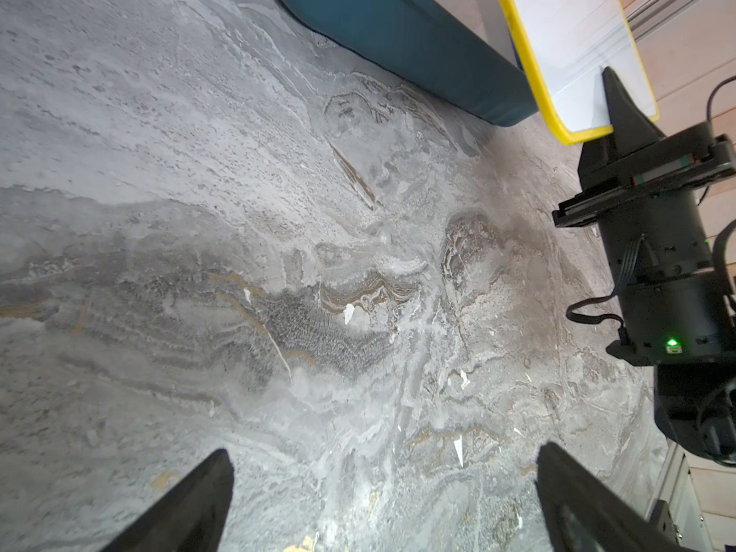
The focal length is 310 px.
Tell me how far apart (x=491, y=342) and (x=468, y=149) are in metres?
0.193

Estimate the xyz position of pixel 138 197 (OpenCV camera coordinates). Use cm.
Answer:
(-10.4, -3.4, 14.8)

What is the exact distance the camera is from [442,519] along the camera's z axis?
202 mm

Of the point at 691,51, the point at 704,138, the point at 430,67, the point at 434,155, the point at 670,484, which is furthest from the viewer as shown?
the point at 691,51

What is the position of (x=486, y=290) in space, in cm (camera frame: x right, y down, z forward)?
(11.4, 1.4, 29.0)

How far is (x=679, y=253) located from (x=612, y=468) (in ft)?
1.054

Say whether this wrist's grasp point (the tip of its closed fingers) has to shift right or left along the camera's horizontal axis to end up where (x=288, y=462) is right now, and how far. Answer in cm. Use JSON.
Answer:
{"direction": "left", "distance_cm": 4.6}

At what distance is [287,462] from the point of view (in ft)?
0.514

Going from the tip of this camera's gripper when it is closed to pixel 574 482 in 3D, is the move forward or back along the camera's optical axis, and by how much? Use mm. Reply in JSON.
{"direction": "back", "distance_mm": 22}

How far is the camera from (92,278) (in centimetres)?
13.2

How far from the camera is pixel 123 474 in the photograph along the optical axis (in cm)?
12.3

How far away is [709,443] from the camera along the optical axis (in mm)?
184

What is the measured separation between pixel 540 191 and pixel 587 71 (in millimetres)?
238

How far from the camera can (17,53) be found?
0.137m

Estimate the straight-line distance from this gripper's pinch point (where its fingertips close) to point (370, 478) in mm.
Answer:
104

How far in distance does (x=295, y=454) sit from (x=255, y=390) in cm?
3.8

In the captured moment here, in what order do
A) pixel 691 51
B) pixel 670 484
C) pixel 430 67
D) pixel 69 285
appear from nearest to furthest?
pixel 69 285
pixel 430 67
pixel 670 484
pixel 691 51

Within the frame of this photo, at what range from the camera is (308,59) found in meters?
0.226

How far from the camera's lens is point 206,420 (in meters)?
0.142

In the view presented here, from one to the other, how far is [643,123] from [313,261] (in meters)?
0.225

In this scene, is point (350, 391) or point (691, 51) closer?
point (350, 391)

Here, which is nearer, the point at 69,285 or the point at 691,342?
the point at 69,285

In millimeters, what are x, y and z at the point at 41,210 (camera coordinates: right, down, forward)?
(-127, -24, 129)

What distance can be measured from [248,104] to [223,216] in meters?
0.070

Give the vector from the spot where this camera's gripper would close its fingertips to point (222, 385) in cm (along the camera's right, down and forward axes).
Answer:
(-7.3, -0.4, 5.5)

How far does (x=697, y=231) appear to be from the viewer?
0.180 m

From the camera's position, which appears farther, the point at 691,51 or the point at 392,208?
the point at 691,51
